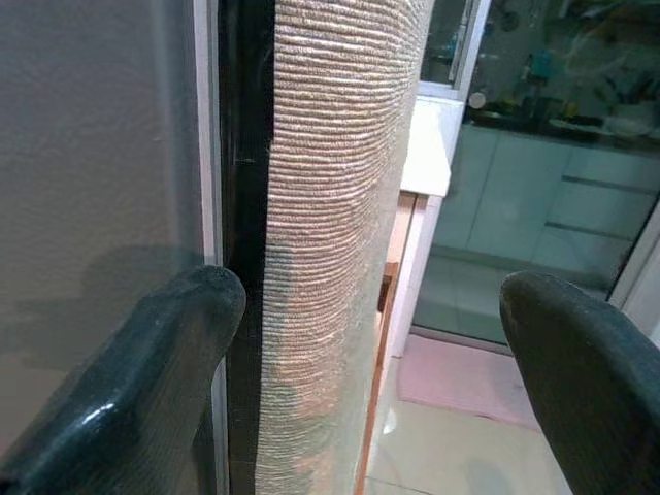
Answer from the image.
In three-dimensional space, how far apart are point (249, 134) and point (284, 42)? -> 2.0 cm
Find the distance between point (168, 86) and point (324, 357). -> 8.8 cm
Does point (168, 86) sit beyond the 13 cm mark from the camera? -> no
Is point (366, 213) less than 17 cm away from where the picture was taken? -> yes
